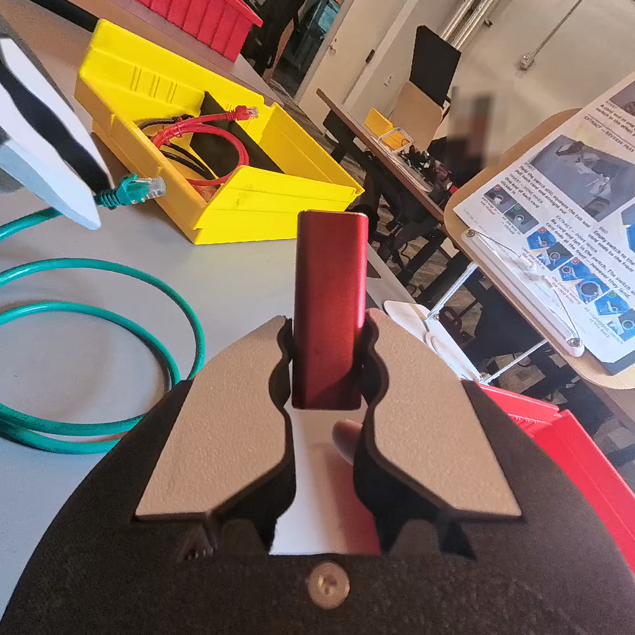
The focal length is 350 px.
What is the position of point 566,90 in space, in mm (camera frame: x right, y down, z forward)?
(2719, -2446, 3862)

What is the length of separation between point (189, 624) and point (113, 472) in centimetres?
3.6

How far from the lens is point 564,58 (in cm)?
388.8

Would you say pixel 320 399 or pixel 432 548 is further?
pixel 320 399

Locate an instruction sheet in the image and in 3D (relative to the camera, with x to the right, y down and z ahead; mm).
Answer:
(613, 250), at (360, -80, 415)

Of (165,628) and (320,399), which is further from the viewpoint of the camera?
(320,399)

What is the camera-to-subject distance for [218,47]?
2.688ft

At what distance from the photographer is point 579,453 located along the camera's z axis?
379 millimetres

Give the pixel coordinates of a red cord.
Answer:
(202,138)

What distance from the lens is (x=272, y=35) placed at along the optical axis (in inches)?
124.25

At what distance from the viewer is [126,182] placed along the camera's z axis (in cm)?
22.3

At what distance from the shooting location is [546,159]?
475mm

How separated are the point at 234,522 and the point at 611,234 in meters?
0.538

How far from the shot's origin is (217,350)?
291 mm

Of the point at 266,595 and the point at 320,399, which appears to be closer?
the point at 266,595

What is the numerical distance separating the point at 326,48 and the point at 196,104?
19.537 ft

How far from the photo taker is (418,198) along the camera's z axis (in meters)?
1.801

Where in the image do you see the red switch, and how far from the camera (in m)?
(329, 308), 0.111 m

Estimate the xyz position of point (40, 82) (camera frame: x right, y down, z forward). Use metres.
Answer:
(-0.159, -0.134, 0.217)

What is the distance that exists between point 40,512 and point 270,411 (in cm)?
15.6
